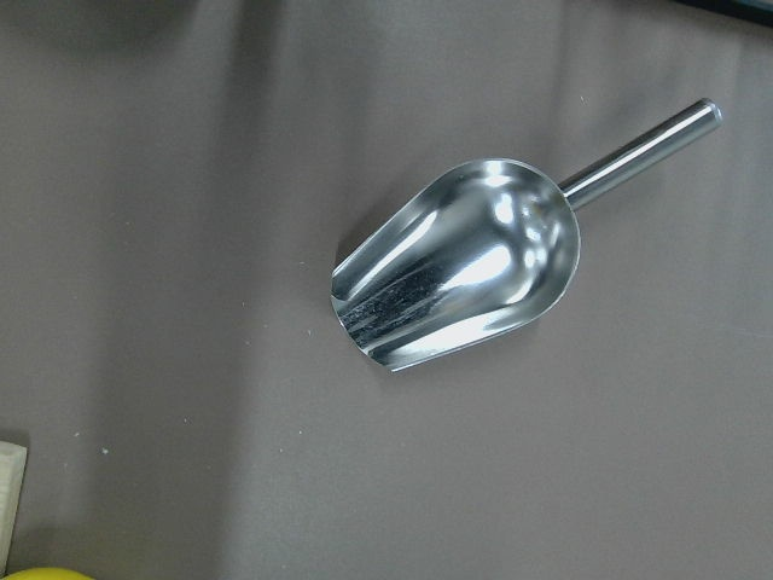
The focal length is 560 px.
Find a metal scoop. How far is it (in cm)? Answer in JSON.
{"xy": [476, 256], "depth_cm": 32.5}
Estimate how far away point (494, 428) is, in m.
0.355
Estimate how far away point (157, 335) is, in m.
0.335
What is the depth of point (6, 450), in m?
0.321
